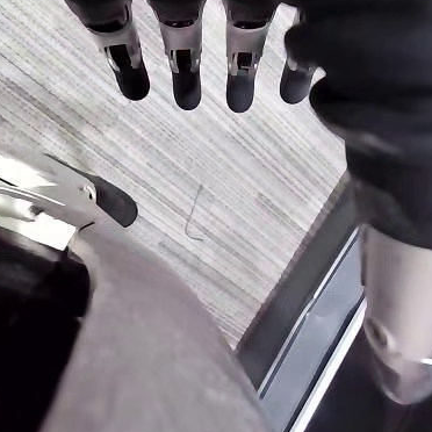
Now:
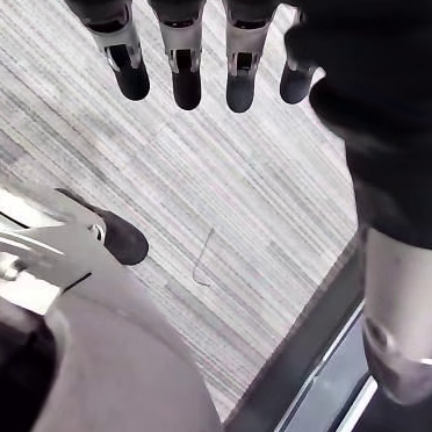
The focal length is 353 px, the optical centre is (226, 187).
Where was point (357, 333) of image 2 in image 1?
[344, 271]
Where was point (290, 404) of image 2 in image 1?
[286, 339]
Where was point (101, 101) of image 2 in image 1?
[76, 63]
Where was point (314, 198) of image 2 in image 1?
[297, 148]
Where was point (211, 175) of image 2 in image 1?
[195, 133]
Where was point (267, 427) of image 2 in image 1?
[266, 361]
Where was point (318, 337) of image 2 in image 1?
[309, 278]
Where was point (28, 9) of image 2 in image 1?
out of view
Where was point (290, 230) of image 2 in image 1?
[277, 181]
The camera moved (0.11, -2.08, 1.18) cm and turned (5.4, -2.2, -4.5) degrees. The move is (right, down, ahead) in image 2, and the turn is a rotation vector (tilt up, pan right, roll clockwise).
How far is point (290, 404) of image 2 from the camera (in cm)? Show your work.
In image 1: (286, 339)
Lens distortion: small
Without the rotation = (286, 339) rotated by (-5.4, 2.2, 4.5) degrees = (289, 387)
Parallax in y = 387 − 404 = -17 px
Pixels from centre = 387 − 187 = 200 px
Depth = (focal length × move down − pixels from centre × move ahead) / parallax = (353 × (-2.08) − 200 × 1.18) / (-17) = (-734.24 − 236) / (-17) = -970.24 / (-17) = 57.1 cm
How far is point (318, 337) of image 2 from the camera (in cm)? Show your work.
In image 1: (309, 278)
Lens distortion: small
Without the rotation = (309, 278) rotated by (-5.4, 2.2, 4.5) degrees = (317, 323)
Parallax in y = 323 − 337 = -14 px
Pixels from centre = 323 − 187 = 136 px
Depth = (focal length × move down − pixels from centre × move ahead) / parallax = (353 × (-2.08) − 136 × 1.18) / (-14) = (-734.24 − 160.48) / (-14) = -894.72 / (-14) = 63.9 cm
